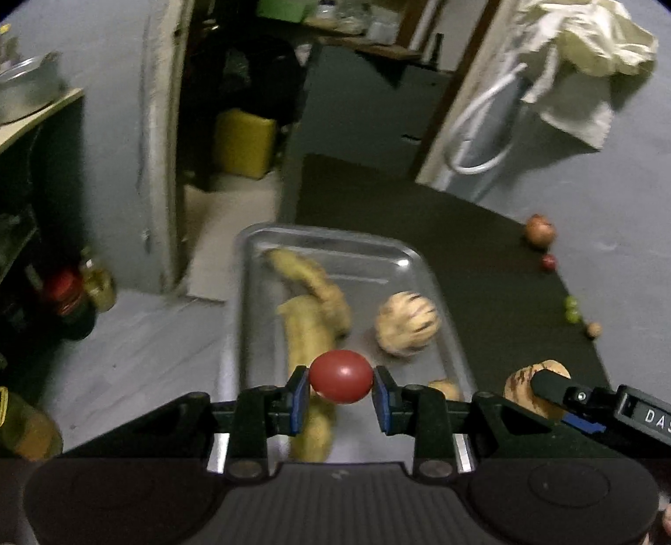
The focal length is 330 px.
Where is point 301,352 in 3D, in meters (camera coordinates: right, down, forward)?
(-0.023, 0.054, 0.211)

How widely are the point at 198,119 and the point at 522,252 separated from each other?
4.648 ft

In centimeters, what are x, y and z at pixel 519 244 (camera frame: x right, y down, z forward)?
(32.8, -5.5, 51.3)

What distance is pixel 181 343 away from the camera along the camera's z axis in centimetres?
97.9

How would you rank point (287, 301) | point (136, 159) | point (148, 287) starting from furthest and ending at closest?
point (148, 287) > point (136, 159) > point (287, 301)

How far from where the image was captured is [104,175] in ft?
2.347

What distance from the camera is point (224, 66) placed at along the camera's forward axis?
47.66 inches

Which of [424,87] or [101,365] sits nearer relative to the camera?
[101,365]

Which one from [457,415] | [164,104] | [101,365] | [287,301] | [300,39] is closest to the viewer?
[457,415]

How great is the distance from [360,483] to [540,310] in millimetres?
453

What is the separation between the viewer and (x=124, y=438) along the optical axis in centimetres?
5.9

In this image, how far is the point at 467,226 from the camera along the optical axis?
485 millimetres

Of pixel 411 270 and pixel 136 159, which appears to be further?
pixel 136 159

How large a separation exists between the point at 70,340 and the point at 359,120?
1284 mm

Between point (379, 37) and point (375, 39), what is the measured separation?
1.25 inches

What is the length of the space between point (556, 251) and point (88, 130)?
113.2 centimetres

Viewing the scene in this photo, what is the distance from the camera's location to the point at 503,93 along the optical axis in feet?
2.024

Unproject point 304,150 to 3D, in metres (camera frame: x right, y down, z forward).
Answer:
(-0.116, -0.457, 1.150)

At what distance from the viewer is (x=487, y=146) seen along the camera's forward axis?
71.9 centimetres

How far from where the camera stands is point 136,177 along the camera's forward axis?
29.35 inches

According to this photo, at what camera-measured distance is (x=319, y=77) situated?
94.1 centimetres

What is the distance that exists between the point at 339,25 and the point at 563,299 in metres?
1.840

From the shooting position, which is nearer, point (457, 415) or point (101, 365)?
point (457, 415)
